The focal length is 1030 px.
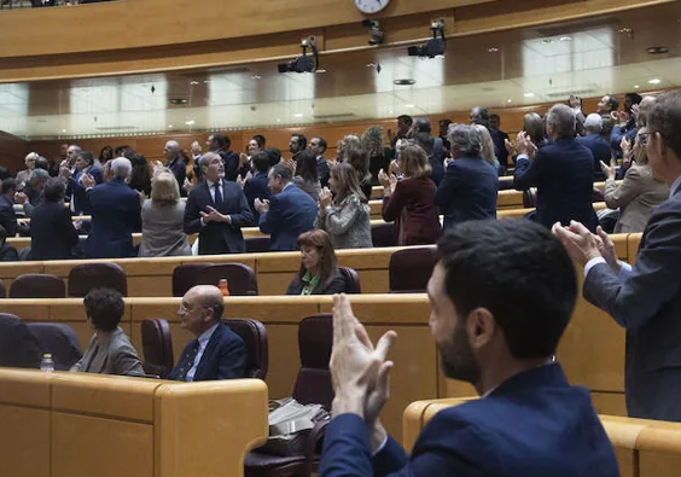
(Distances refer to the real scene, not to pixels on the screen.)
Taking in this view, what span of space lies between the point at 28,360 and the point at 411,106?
11.9 m

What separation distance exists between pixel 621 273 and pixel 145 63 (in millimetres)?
13970

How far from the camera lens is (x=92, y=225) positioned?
804 centimetres

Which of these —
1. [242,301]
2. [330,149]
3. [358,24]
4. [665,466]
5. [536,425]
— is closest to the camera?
[536,425]

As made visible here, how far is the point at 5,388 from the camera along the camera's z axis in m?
3.58

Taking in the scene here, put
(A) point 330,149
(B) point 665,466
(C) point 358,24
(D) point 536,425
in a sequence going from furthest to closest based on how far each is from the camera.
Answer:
1. (A) point 330,149
2. (C) point 358,24
3. (B) point 665,466
4. (D) point 536,425

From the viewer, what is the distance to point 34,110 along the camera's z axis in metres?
17.5

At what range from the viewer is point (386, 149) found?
29.1 ft

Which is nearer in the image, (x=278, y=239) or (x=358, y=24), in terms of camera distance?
(x=278, y=239)

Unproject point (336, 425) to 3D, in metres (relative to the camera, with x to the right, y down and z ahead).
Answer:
(-0.01, 0.26, 1.46)

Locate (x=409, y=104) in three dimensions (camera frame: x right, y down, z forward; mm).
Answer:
(1077, -2088, 16006)

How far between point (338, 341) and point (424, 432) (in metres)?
0.23

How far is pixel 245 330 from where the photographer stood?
4.67 metres

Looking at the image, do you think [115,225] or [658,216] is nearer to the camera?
[658,216]

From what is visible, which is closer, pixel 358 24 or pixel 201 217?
pixel 201 217

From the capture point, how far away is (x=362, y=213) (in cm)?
698

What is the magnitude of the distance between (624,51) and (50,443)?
11375 millimetres

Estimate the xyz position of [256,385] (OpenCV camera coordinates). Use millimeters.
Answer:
(-255, 444, 3156)

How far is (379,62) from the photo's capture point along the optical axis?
47.6 feet

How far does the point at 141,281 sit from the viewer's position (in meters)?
7.74

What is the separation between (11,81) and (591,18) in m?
9.10

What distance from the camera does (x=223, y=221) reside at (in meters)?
7.53

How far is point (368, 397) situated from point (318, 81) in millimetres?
14112
